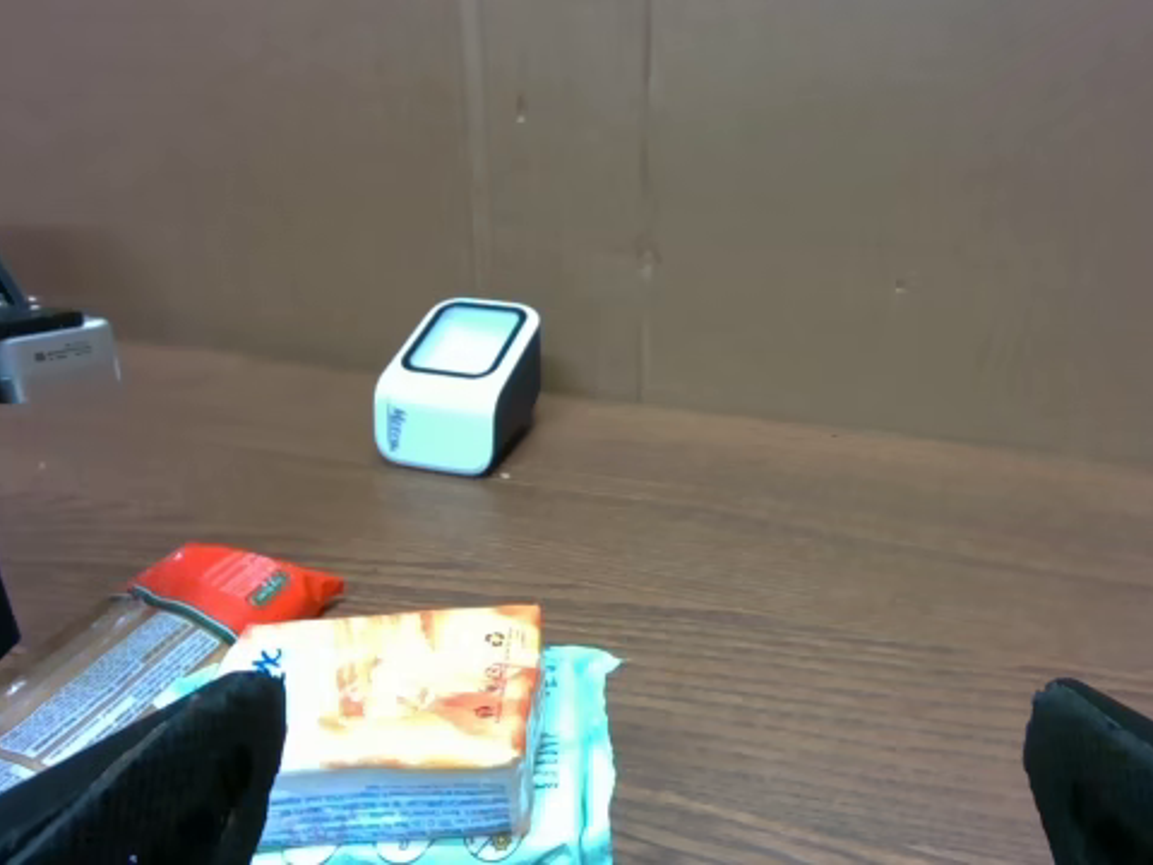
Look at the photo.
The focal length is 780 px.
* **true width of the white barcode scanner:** 11 cm
